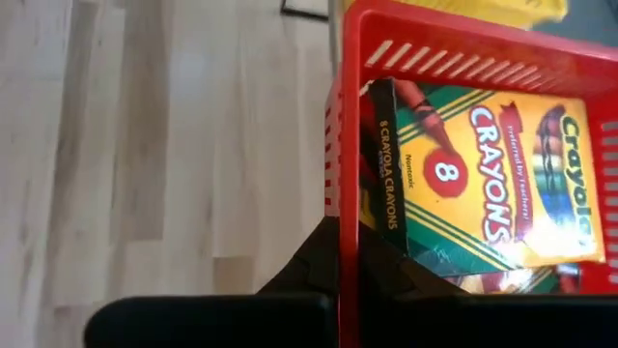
Does the point at (336, 277) lie farther from the camera than the point at (179, 227)?
Answer:
nope
From where the camera sits, does the point at (493, 126) lie nearer than the point at (110, 14)?
Answer:
yep
Kindly provide the distance between the point at (179, 227) and the point at (83, 17).
Answer:
They're about 0.223m apart.
How far is the point at (369, 237) located from the point at (137, 141)?
Answer:
Straight line: 0.282m.
How far does the point at (83, 17) lie from the point of view of this shot?
Answer:
Close to 0.300m.
What's the range from the camera to the point at (369, 237)?
Answer:
Somewhere near 0.087m.
Does the gap between the lens and the point at (137, 141) exceed 0.2m?
Answer:
yep
